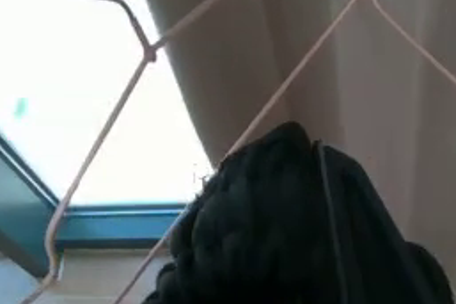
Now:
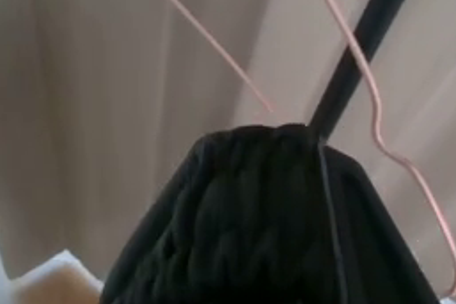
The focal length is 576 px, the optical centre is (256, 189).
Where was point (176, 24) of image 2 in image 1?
[428, 80]
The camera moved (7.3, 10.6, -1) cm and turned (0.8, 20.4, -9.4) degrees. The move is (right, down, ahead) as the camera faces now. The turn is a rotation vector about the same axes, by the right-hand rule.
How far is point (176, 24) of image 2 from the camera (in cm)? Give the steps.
In image 1: (428, 80)
Lens distortion: small
With the camera's turn undone = (428, 80) rotated by (-0.8, -20.4, 9.4) degrees = (233, 105)
Disparity in y = 105 - 24 = 81 px
Pixels from centre = 105 - 189 = -84 px
Depth = (focal length * move down - pixels from centre * move ahead) / disparity = (576 * 10.6 - (-84) * (-1)) / 81 = (6105.6 - 84) / 81 = 6021.6 / 81 = 74.3 cm
